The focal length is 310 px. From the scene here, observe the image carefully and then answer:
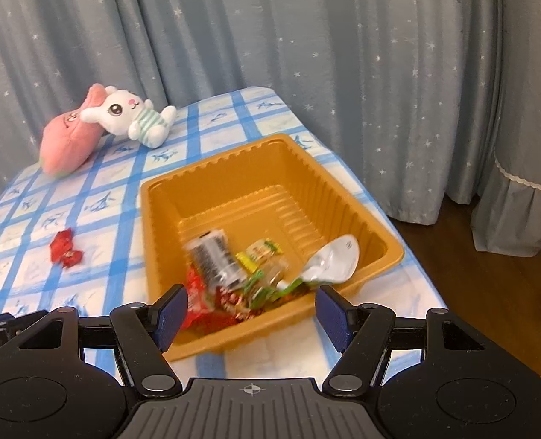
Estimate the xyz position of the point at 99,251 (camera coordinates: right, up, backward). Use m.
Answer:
(-0.242, -0.047, -0.408)

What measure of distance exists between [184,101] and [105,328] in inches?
33.08

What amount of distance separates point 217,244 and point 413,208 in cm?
112.9

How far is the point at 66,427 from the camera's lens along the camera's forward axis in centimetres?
3.8

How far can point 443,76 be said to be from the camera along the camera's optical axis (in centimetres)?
87.6

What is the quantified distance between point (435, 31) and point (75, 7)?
103.4 centimetres

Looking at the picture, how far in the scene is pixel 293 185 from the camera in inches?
16.45

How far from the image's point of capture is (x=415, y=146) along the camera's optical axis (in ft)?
3.56

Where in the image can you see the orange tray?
(167,227)

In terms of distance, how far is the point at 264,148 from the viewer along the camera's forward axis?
1.398 ft

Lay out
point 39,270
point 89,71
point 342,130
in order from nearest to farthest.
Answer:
point 39,270 → point 89,71 → point 342,130

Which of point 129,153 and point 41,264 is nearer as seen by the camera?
point 41,264

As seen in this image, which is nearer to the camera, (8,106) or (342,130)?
(8,106)

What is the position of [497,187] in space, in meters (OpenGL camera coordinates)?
(0.875, 0.116, -0.999)

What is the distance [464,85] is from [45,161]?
1.35 meters

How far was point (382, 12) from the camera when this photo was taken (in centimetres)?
79.9

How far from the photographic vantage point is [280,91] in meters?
0.89

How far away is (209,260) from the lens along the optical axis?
13.08 inches
